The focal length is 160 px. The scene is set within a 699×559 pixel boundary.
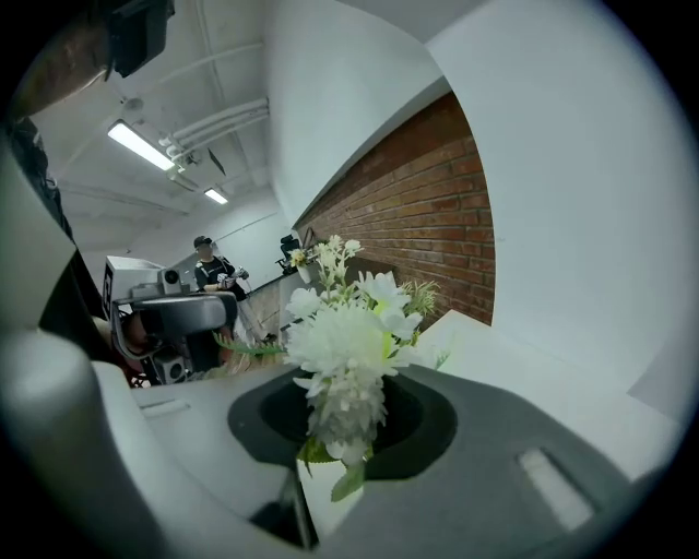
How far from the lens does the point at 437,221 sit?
59.6 cm

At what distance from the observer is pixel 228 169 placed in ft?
8.086

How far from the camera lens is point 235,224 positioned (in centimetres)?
385.9

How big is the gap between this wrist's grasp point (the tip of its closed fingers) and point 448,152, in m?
0.639

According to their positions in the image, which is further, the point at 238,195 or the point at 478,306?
the point at 238,195

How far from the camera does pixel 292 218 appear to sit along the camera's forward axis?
10.457ft

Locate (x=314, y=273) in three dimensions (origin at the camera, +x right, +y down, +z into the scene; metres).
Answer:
(-0.319, -0.055, 1.562)

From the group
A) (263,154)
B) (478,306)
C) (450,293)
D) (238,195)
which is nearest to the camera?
(478,306)

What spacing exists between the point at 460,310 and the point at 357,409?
0.816m

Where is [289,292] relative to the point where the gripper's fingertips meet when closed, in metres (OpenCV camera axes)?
(-0.488, 0.058, 1.275)

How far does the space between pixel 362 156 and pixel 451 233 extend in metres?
0.559

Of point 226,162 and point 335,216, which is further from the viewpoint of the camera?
point 226,162

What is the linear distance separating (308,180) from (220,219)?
3.984m

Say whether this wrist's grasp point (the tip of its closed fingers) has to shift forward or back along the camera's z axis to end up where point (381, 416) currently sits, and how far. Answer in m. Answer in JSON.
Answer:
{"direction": "back", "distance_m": 0.028}

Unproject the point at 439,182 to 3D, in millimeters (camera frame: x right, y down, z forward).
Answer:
(330, -346, 498)

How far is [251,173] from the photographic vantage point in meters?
3.009

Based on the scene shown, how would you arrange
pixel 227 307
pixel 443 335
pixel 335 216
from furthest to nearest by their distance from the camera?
1. pixel 335 216
2. pixel 443 335
3. pixel 227 307

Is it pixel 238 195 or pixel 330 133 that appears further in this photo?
pixel 238 195

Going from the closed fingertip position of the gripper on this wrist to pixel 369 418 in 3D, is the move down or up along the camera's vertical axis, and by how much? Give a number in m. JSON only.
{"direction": "down", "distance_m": 0.027}

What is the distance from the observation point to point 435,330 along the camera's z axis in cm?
45.9

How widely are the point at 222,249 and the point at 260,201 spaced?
5.568ft

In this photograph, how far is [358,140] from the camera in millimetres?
540

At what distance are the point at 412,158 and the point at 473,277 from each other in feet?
1.718

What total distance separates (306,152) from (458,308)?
139.7 centimetres

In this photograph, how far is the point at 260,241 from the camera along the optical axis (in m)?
4.185

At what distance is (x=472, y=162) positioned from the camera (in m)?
0.358

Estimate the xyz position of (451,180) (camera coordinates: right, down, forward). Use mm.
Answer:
(351, -332, 454)
